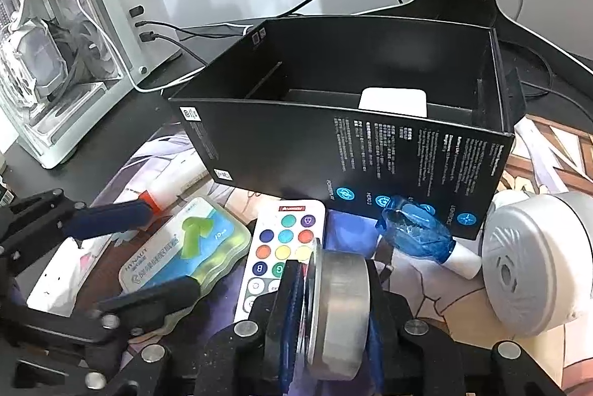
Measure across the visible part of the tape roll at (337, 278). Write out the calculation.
Real size ≈ 2.0 cm
Edges: (305, 309), (369, 310)
Apparent size = √((369 - 305)² + (310 - 309)²) = 64 px
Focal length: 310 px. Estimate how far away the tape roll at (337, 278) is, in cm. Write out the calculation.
Distance = focal length · real size / apparent size = 310 · 2.0 / 64 = 9.7 cm
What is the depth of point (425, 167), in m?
0.127
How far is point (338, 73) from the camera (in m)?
0.238
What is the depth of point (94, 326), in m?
0.088
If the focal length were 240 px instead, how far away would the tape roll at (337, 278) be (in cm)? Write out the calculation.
Distance = focal length · real size / apparent size = 240 · 2.0 / 64 = 7.5 cm
